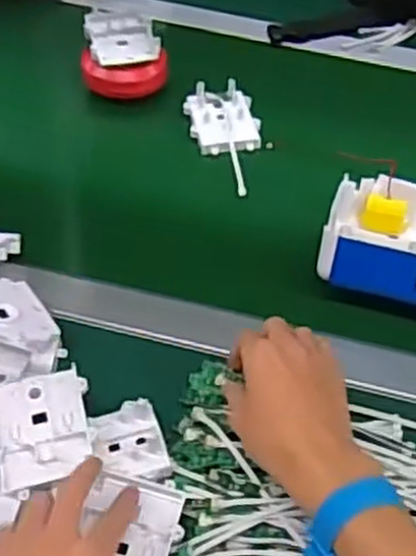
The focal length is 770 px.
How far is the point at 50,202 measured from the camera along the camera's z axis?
1180 mm

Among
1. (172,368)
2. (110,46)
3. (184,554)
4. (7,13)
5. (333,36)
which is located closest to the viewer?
(184,554)

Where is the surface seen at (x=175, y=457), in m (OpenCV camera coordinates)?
(-0.023, 0.125, 0.530)

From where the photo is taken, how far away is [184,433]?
549mm

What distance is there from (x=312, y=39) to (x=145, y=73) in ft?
0.67

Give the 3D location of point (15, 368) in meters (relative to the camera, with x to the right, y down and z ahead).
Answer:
(-0.135, 0.064, 0.548)

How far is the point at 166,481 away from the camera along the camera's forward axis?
51.5 cm

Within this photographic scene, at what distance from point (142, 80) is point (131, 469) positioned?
0.44 m

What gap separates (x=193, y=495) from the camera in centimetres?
50.8

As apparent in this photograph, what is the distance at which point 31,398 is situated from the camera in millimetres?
535

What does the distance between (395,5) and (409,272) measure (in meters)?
0.47

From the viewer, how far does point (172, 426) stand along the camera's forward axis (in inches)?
21.87

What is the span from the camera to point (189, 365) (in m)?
0.59

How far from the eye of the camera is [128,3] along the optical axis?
0.97 metres

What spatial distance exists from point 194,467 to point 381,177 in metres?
0.33

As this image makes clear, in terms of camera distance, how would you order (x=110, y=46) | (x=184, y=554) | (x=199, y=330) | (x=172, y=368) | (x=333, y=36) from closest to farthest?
(x=184, y=554), (x=172, y=368), (x=199, y=330), (x=110, y=46), (x=333, y=36)

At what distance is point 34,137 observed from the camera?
43.98 inches

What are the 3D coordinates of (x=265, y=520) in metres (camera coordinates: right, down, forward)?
(0.037, 0.157, 0.485)

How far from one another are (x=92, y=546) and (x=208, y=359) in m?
0.19

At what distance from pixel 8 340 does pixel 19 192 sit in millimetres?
674

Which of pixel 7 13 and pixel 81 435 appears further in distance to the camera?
pixel 7 13

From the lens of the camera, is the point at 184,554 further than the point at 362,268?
No

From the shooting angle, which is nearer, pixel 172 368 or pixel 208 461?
pixel 208 461
